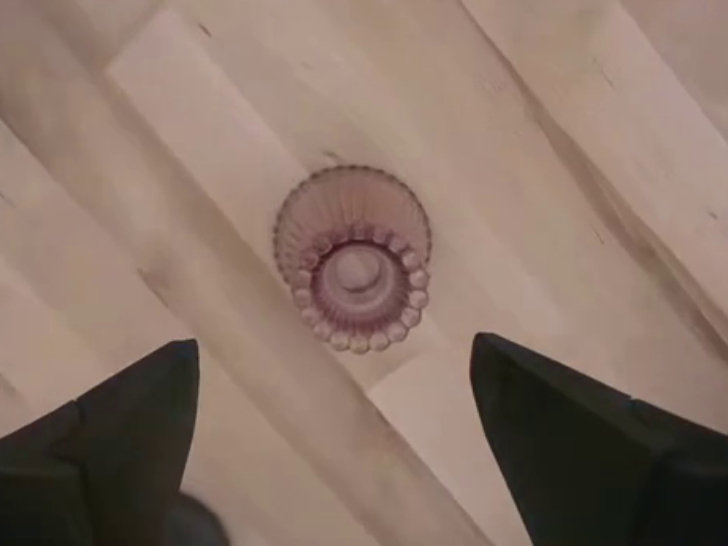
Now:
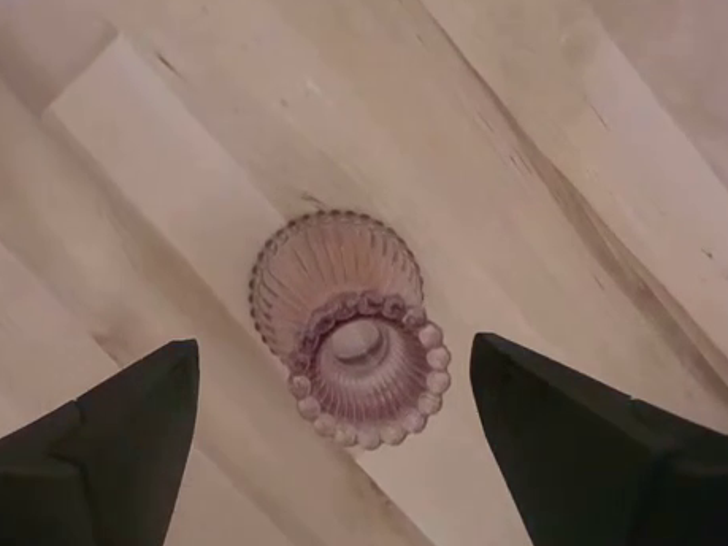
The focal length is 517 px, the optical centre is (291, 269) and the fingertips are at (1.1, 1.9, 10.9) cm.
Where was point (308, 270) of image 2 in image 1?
[321, 212]
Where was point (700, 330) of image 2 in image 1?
[701, 290]
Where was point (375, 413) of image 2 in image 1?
[366, 326]
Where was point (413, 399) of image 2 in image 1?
[398, 314]
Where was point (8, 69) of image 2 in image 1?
[71, 32]
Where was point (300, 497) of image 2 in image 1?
[315, 424]
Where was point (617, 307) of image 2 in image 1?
[618, 262]
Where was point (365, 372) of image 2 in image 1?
[363, 297]
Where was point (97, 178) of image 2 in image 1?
[145, 132]
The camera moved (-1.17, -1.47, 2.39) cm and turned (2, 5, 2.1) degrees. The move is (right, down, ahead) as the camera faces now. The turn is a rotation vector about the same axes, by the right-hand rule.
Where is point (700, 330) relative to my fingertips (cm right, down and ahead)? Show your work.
Same point in image 1: (701, 290)
Lens distortion: small
Corrected for the turn = (701, 290) rotated by (-2, -5, -2.1) degrees = (633, 293)
Disparity in x = 633 − 700 = -67 px
Pixels from centre = 633 − 291 = 342 px
Depth = (focal length × move right − pixels from centre × move ahead) ÷ disparity = (517 × (-1.17) − 342 × 2.39) ÷ (-67) = (-604.89 − 817.38) ÷ (-67) = -1422.27 ÷ (-67) = 21.2 cm
Right of the camera ≈ 17.0 cm
Down from the camera ≈ 2.5 cm
From the fingertips = (right, down, depth) − fingertips = (17.0, 2.5, 21.2) − (1.1, 1.9, 10.9) = (15.9, 0.6, 10.3) cm
Is that point where the fingertips would close? no
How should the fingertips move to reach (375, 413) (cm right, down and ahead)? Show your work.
Same point in image 1: (366, 326)
Lens distortion: small
Corrected for the turn = (366, 326) rotated by (-2, -5, -2.1) degrees = (323, 342)
Disparity in y = 342 − 413 = -71 px
Pixels from centre = 342 − 269 = 73 px
Depth = (focal length × move down − pixels from centre × move ahead) ÷ disparity = (517 × (-1.47) − 73 × 2.39) ÷ (-71) = (-759.99 − 174.47) ÷ (-71) = -934.46 ÷ (-71) = 13.2 cm
Right of the camera = (x − centre x) × depth ÷ focal length = (375 − 291) × 13.2 ÷ 517 = 2.1 cm
Down from the camera = (y − centre y) × depth ÷ focal length = (413 − 269) × 13.2 ÷ 517 = 3.7 cm
From the fingertips = (right, down, depth) − fingertips = (2.1, 3.7, 13.2) − (1.1, 1.9, 10.9) = (1.0, 1.8, 2.3) cm
Is that point where the fingertips would close? no
